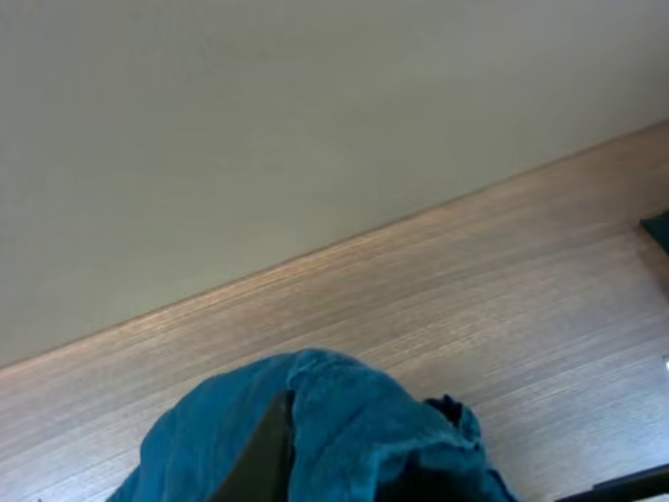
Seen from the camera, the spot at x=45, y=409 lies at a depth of 47 centimeters.
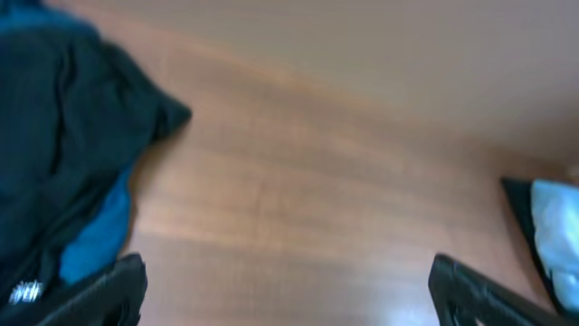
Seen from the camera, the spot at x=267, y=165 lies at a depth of 46 centimeters.
